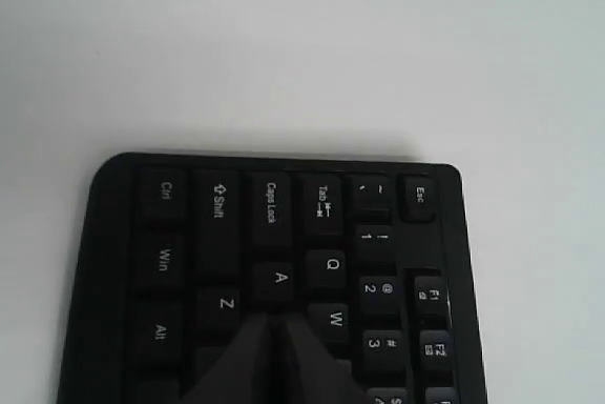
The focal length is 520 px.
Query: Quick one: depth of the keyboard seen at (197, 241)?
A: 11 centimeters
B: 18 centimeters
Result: B
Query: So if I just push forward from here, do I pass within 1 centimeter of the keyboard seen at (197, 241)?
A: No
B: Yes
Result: A
